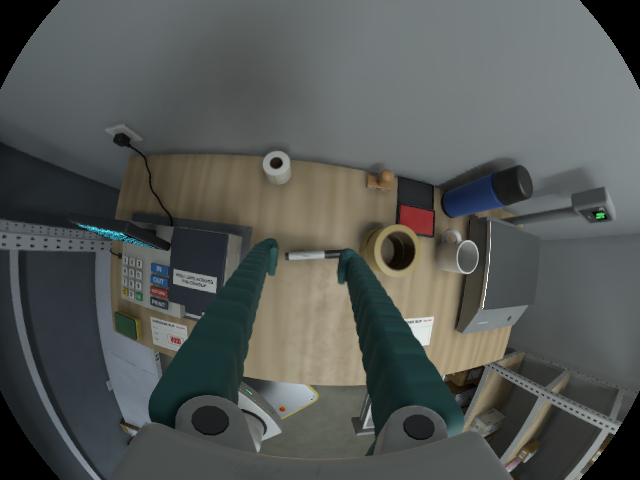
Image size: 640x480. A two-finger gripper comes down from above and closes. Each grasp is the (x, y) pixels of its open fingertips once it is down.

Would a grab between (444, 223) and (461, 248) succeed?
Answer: Yes

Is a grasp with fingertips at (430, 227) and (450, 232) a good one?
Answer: No

